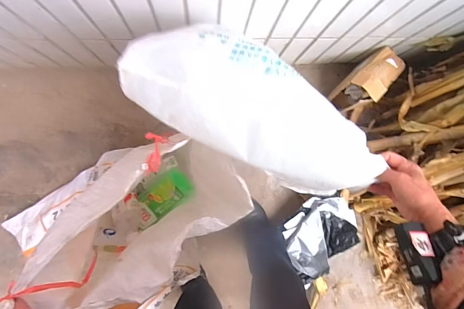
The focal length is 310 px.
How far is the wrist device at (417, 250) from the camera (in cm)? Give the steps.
Edge pixels: (406, 222), (429, 286)
True span ≈ 8.0 cm
Apparent span = √((429 - 406)² + (286 - 222)²) = 68 px
Distance = focal length · true span / apparent span = 310 · 8.0 / 68 = 36.5 cm
